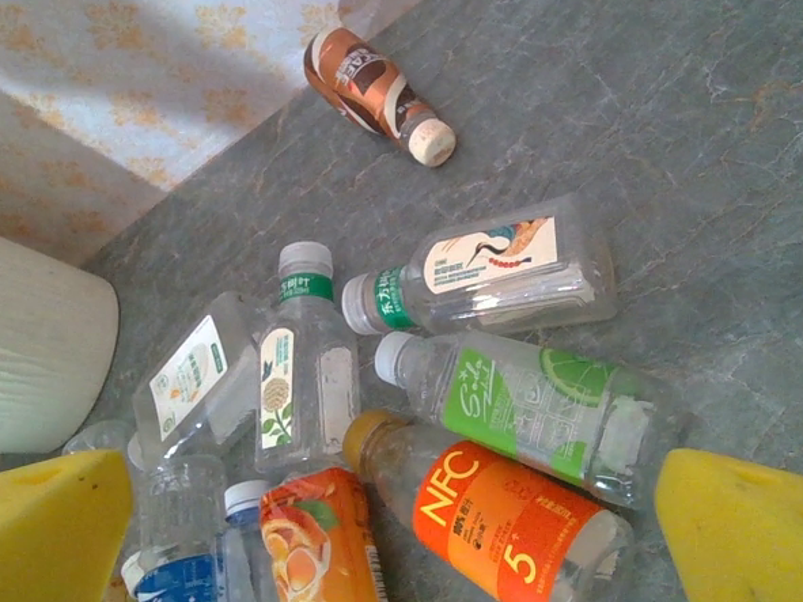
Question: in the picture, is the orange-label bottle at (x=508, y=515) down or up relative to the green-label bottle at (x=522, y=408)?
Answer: down

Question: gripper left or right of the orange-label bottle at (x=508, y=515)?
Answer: left

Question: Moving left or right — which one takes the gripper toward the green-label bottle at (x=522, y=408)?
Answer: right

